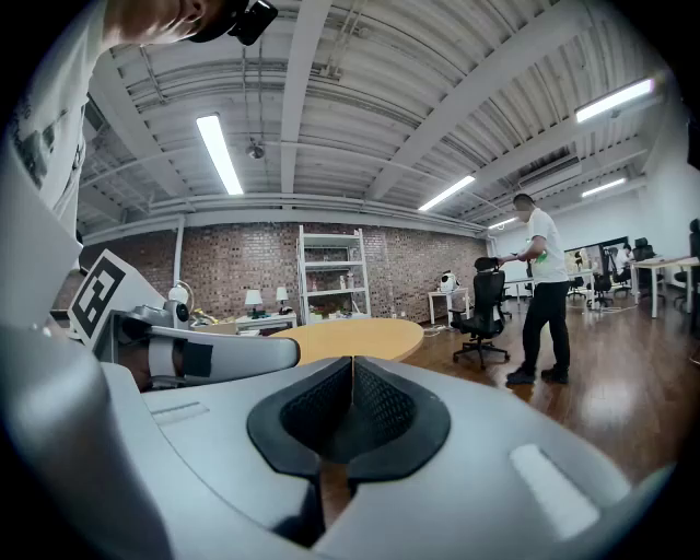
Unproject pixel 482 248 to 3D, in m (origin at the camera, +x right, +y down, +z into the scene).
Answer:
(4.800, -0.998, 4.992)

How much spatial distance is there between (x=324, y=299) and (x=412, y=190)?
9.432 ft

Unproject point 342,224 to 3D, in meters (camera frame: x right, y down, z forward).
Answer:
(-0.163, -1.042, 3.225)

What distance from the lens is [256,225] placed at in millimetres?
2629

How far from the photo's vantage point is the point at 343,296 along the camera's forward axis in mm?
3007

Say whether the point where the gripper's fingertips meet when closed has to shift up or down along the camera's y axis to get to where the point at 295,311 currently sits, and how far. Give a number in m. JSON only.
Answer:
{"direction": "down", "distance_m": 0.548}

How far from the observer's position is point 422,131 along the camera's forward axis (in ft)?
5.107

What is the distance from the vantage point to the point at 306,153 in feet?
6.568

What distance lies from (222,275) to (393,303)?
10.687ft

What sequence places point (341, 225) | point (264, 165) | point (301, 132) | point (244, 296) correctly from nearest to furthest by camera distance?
point (301, 132)
point (264, 165)
point (244, 296)
point (341, 225)

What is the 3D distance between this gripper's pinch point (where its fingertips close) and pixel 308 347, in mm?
772

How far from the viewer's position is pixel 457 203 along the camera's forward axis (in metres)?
3.629

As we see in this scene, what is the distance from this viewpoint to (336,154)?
6.888 ft

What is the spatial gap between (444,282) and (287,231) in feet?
10.994

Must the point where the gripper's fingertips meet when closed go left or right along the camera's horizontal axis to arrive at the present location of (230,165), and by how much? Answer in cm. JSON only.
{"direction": "left", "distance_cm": 124.8}

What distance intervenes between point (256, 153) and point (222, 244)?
181.3 centimetres

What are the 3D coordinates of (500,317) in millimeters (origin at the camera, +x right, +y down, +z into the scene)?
(1575, 438, 1349)

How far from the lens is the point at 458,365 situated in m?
1.522

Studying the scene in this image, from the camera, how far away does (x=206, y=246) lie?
7.430 ft

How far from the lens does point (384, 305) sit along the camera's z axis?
3.288 meters

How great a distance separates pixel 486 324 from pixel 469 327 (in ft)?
0.594

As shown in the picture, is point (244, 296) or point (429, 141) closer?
point (429, 141)

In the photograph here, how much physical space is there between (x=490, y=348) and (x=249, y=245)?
3847 mm

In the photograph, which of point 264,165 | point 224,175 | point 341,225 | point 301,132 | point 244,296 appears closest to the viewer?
point 224,175

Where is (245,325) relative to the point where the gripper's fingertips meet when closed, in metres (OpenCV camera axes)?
(-1.275, 0.546, 1.646)

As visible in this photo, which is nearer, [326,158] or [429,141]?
[429,141]

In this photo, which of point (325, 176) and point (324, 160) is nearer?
point (324, 160)
